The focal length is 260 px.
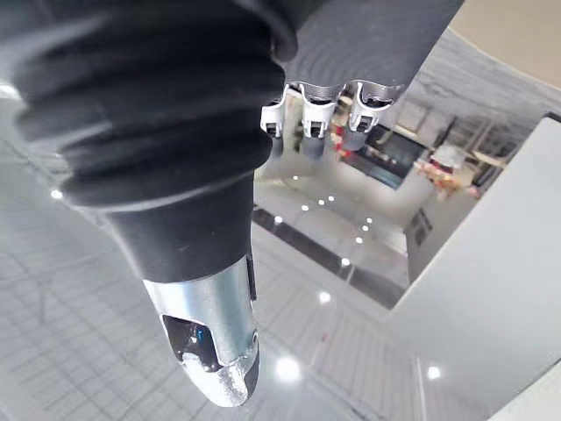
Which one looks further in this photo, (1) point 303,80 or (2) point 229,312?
(1) point 303,80

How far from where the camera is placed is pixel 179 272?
6.4 cm

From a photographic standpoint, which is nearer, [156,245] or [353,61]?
[156,245]

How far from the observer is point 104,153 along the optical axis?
48mm

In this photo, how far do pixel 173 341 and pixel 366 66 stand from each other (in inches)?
4.45

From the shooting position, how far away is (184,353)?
0.075 meters

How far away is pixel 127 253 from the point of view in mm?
65

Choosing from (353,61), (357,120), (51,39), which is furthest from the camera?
(357,120)

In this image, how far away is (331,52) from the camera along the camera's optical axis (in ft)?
0.294

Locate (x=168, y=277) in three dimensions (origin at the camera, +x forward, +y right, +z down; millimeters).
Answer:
(64, -25, 14)

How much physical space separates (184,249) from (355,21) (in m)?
0.079

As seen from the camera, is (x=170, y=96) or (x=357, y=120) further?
(x=357, y=120)

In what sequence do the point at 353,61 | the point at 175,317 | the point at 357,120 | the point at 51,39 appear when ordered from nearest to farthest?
the point at 51,39, the point at 175,317, the point at 353,61, the point at 357,120

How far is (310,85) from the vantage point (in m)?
0.112

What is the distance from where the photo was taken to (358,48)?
90mm

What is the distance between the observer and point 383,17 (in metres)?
0.074

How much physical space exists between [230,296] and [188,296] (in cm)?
1.1

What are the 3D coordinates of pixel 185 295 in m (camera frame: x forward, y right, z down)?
(0.067, -0.022, 0.019)

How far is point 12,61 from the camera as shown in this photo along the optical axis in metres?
0.042

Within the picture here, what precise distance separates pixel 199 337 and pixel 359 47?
104mm

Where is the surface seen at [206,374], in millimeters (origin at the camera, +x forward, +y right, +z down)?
(78, -20, 45)
